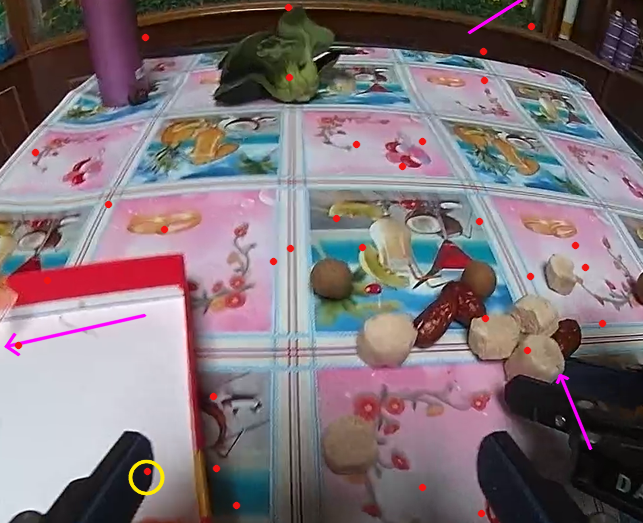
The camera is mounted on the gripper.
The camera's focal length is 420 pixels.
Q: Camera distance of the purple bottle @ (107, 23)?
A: approx. 37.2 cm
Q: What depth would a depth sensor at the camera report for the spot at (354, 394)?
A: approx. 18.7 cm
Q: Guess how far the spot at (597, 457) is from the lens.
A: approx. 9.7 cm
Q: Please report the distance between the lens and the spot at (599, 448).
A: approx. 9.9 cm
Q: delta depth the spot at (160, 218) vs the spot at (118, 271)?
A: approx. 7.3 cm
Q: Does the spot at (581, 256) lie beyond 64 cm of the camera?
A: no
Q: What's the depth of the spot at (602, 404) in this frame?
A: approx. 12.6 cm
